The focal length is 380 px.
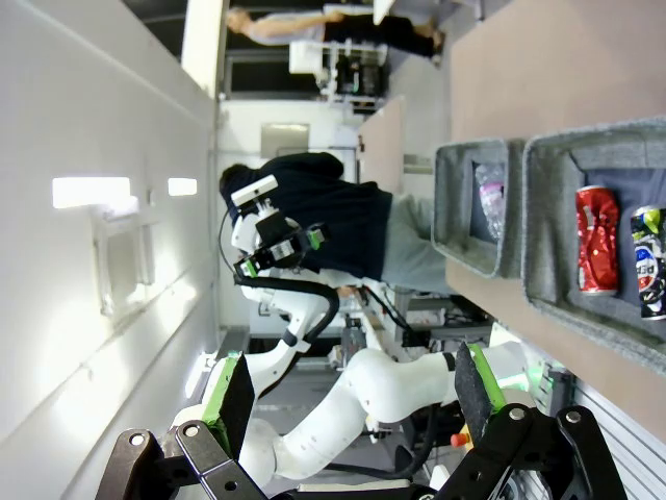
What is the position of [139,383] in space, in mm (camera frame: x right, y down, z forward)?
(-1663, 1077, 2929)

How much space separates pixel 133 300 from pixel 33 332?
1.386 meters

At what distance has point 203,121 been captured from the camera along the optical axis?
5.134 m

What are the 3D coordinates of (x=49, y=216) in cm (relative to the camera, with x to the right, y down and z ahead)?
(-164.7, -25.8, 179.8)

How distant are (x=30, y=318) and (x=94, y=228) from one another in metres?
0.919

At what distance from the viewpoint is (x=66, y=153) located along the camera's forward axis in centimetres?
192.2

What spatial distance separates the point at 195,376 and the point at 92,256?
2515 millimetres

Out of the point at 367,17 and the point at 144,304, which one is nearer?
the point at 367,17

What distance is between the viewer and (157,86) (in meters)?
3.302

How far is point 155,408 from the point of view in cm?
317.4

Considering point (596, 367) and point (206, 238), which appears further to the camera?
point (206, 238)

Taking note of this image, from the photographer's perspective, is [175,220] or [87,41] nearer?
[87,41]

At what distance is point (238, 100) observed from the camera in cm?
589.1

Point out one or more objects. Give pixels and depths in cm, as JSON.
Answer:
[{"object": "bottle", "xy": [489, 192], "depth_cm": 61.8}]

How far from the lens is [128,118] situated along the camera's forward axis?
2.755 meters

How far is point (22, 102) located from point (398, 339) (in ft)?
7.872

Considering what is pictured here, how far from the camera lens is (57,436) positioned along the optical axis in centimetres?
168.2

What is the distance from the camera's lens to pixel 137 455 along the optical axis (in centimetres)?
8.3
